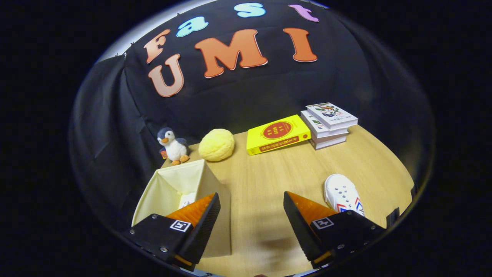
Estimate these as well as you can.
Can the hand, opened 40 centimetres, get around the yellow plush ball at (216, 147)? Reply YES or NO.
YES

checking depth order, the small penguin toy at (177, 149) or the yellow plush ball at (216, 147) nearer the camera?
the yellow plush ball

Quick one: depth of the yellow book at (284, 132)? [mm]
approximately 490 millimetres

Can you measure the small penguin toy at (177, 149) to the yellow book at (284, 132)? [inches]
approximately 21.5 inches

